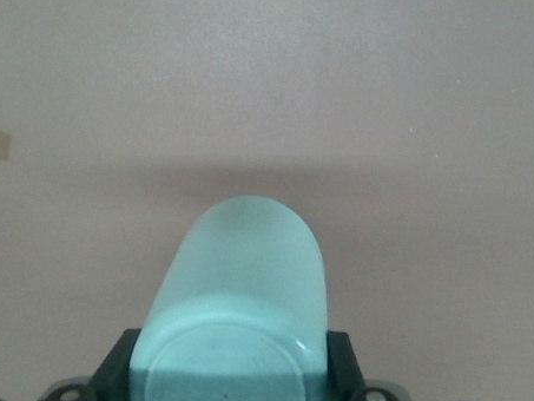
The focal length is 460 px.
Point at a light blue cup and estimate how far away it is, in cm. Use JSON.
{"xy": [228, 362], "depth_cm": 11.8}
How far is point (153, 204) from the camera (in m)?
0.39
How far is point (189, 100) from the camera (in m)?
0.38
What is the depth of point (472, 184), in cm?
39.5
